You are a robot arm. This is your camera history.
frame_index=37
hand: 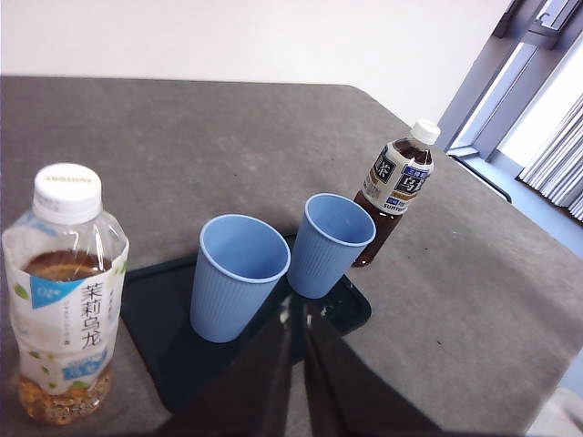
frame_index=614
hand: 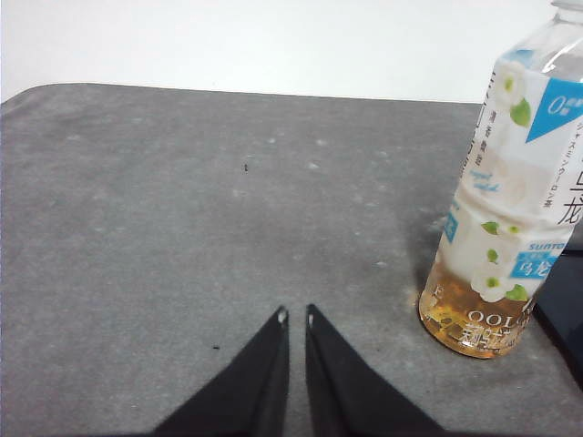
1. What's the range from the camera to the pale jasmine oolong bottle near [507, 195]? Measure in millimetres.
196 mm
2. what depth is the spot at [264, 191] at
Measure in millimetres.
424 mm
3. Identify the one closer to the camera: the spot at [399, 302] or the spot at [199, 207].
the spot at [399, 302]
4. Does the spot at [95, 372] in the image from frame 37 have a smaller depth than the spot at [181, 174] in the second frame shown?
yes
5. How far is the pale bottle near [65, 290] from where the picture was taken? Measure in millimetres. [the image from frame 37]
220 mm
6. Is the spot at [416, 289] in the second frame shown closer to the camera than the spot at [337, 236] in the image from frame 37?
yes
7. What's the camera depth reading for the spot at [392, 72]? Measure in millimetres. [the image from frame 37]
1304 mm
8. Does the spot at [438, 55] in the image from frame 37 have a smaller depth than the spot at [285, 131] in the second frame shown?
no
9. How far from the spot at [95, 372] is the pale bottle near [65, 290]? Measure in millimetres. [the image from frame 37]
101 mm
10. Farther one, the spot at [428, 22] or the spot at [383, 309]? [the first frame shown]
the spot at [428, 22]
